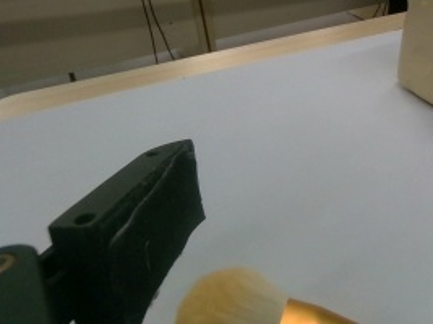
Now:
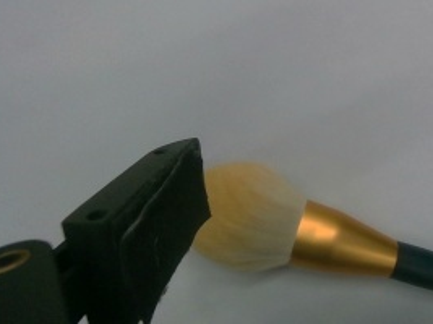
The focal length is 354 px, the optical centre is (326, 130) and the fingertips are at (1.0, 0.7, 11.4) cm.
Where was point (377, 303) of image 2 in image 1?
out of view
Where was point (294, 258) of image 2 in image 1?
out of view
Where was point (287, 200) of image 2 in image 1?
[271, 293]
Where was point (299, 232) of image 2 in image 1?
[282, 321]
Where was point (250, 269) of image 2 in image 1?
out of view
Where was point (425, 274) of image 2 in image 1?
out of view
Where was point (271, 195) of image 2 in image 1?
[256, 288]
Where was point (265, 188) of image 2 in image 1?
[251, 282]
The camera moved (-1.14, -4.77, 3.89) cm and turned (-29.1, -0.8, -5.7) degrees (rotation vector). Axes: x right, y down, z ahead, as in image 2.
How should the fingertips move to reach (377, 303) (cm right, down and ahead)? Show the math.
In image 1: out of view, so can't triangulate
Estimated depth: about 16.9 cm
Right of the camera = (x - centre x) * depth / focal length = (377 - 326) * 16.9 / 354 = 2.4 cm
Down from the camera = (y - centre y) * depth / focal length = (303 - 130) * 16.9 / 354 = 8.3 cm
Offset = (right, down, depth) - fingertips = (2.4, 8.3, 16.9) - (1.0, 0.7, 11.4) = (1.4, 7.6, 5.5) cm
Is that point where the fingertips would close? no
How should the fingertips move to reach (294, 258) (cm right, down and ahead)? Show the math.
In image 1: out of view, so can't triangulate
Estimated depth: about 15.5 cm
Right of the camera = (x - centre x) * depth / focal length = (294 - 326) * 15.5 / 354 = -1.4 cm
Down from the camera = (y - centre y) * depth / focal length = (258 - 130) * 15.5 / 354 = 5.6 cm
Offset = (right, down, depth) - fingertips = (-1.4, 5.6, 15.5) - (1.0, 0.7, 11.4) = (-2.4, 4.9, 4.1) cm
Is that point where the fingertips would close? no
